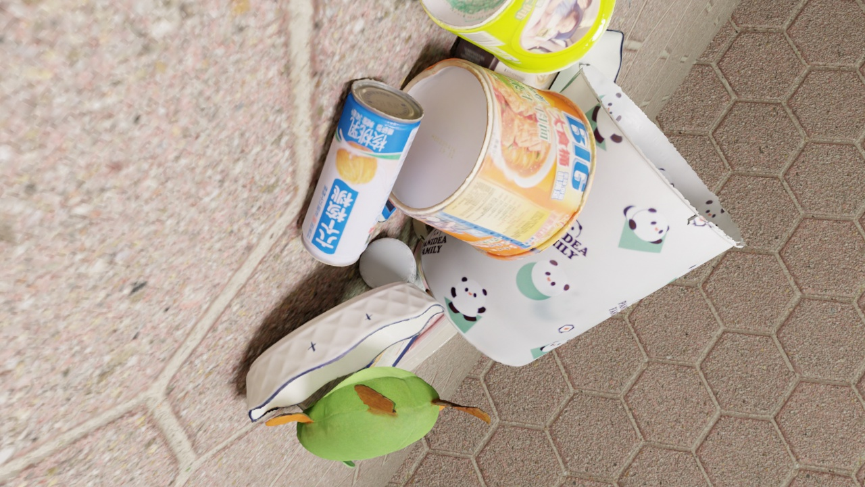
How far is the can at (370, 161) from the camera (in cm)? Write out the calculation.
Edges: (392, 86), (324, 263)
Physical size ~ 14.0 cm
Size in the image = sqrt((392 - 324)**2 + (263 - 86)**2) = 190 px
Focal length ~ 620 px
Distance = focal length * physical size / size in the image = 620 * 14.0 / 190 = 45.7 cm
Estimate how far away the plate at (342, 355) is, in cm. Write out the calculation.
Edges: (245, 389), (441, 305)
Physical size ~ 20.4 cm
Size in the image = sqrt((441 - 245)**2 + (389 - 305)**2) = 213 px
Distance = focal length * physical size / size in the image = 620 * 20.4 / 213 = 59.4 cm
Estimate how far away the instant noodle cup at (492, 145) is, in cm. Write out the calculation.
Edges: (403, 89), (595, 159)
Physical size ~ 16.3 cm
Size in the image = sqrt((595 - 403)**2 + (159 - 89)**2) = 204 px
Distance = focal length * physical size / size in the image = 620 * 16.3 / 204 = 49.5 cm
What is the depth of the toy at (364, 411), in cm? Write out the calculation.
Edges: (266, 424), (489, 418)
Physical size ~ 23.7 cm
Size in the image = sqrt((489 - 266)**2 + (424 - 418)**2) = 223 px
Distance = focal length * physical size / size in the image = 620 * 23.7 / 223 = 65.9 cm
